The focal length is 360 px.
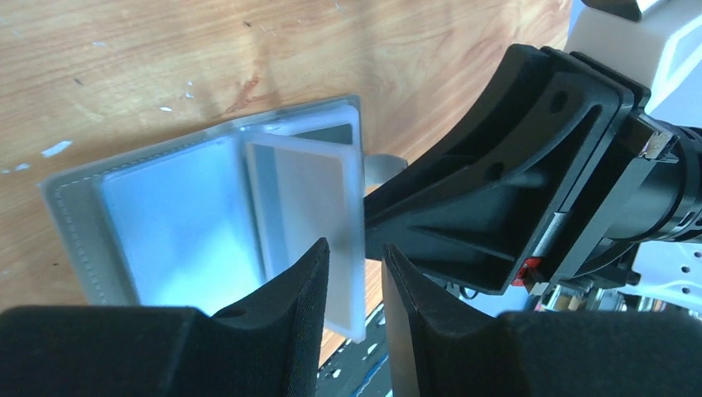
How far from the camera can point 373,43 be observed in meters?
0.22

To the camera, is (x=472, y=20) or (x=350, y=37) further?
(x=472, y=20)

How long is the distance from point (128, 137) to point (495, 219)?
15.7cm

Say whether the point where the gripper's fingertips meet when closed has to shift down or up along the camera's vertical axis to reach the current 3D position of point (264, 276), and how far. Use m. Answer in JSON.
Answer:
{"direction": "down", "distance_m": 0.021}

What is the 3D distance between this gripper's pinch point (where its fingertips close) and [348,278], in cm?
1.7

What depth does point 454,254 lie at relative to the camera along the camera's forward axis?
177mm

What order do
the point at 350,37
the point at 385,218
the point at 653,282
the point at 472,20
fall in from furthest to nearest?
the point at 653,282 → the point at 472,20 → the point at 350,37 → the point at 385,218

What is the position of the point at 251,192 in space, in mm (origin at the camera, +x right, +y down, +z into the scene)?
(-50, -5, 169)

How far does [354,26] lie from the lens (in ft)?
0.66

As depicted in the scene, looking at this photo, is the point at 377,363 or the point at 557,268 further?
the point at 377,363

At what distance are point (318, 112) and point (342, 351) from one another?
0.637 feet

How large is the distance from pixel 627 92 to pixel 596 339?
0.12 metres

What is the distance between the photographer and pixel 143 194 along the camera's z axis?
124 millimetres

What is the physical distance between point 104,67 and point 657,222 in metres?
0.23

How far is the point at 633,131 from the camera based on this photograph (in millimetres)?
120

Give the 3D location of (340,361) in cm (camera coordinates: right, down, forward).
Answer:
(-1.4, 12.9, 28.8)

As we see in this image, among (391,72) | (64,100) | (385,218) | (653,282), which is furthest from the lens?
(653,282)

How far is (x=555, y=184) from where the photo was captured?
0.449 ft

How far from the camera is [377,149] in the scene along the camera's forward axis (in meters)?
0.25

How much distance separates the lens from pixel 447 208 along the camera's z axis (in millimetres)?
160

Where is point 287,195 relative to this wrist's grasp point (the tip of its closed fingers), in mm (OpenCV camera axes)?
(-30, -21, 7)

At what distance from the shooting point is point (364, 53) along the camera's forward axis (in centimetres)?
21.4

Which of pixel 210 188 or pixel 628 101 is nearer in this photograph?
pixel 628 101

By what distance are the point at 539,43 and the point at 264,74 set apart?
0.39m

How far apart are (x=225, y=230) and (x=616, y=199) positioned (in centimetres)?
16.1

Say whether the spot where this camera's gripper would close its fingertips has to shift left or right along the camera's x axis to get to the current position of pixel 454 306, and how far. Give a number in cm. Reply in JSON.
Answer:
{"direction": "right", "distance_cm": 2.2}

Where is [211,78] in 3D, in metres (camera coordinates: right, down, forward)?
(-0.062, -0.052, 0.151)
